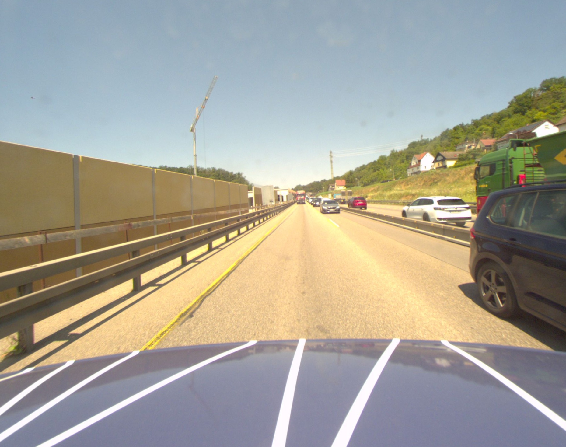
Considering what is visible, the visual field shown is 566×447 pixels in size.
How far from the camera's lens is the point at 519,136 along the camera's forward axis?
68892 millimetres

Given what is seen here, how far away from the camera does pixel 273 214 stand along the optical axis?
88.9ft

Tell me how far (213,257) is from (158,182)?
883 centimetres

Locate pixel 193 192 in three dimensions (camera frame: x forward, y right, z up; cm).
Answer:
(2024, -629, 225)

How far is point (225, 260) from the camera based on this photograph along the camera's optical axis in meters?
8.17

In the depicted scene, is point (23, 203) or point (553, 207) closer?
point (553, 207)

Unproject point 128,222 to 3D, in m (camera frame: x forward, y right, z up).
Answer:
(12.97, -6.83, 0.07)

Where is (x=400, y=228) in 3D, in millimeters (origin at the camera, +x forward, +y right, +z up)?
(13045, 5710, -247)

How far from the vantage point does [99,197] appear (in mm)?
11241

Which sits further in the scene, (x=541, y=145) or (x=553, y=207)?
(x=541, y=145)

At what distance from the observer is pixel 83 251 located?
10435 millimetres

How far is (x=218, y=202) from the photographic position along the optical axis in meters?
25.8

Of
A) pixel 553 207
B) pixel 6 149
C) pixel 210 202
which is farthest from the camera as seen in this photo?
pixel 210 202

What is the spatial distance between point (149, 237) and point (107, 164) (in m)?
4.30

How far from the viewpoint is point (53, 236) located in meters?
9.30

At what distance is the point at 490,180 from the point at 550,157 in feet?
7.66

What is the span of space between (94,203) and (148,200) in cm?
364

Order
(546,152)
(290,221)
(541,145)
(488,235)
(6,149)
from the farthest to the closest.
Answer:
(290,221), (541,145), (546,152), (6,149), (488,235)

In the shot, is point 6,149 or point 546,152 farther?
point 546,152

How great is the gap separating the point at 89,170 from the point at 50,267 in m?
3.63

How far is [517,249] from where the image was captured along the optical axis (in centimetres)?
281

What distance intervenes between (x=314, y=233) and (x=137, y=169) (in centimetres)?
897

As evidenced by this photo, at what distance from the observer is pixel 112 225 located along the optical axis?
11.9 m
